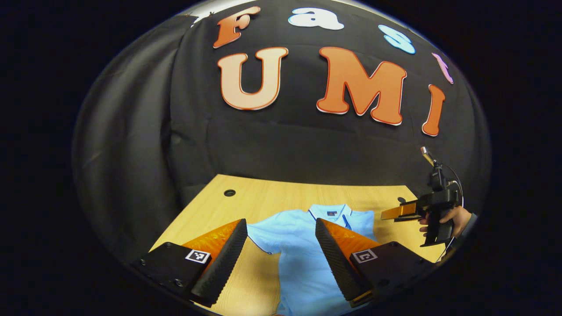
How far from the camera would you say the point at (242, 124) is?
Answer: around 0.569 metres
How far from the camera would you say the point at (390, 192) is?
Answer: around 0.572 metres
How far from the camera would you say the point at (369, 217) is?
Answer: around 0.419 metres
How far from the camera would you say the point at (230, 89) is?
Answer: around 0.495 metres
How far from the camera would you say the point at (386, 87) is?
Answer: around 0.349 metres
